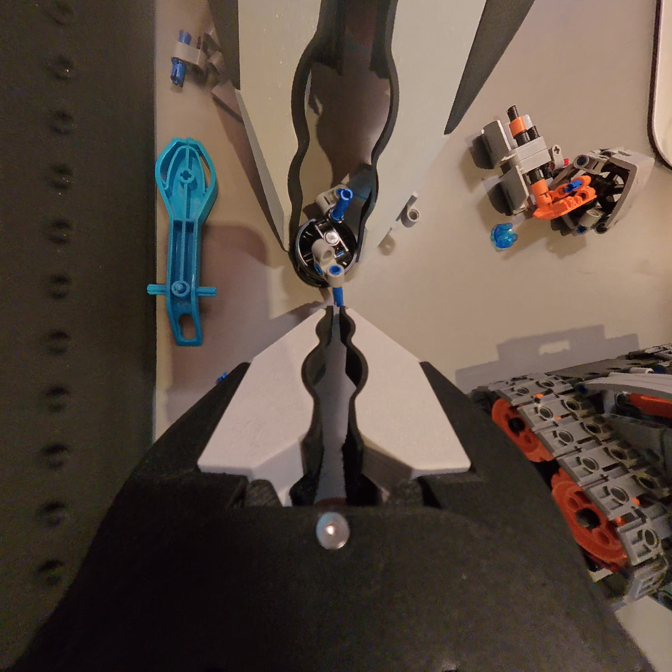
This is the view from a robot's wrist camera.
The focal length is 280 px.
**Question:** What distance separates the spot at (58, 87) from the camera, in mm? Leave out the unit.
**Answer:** 112

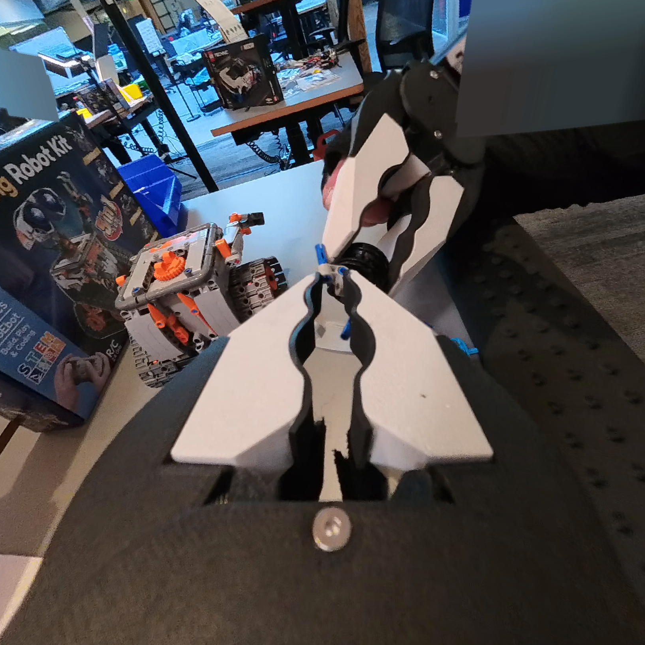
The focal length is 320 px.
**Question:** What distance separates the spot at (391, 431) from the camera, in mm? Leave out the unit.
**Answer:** 68

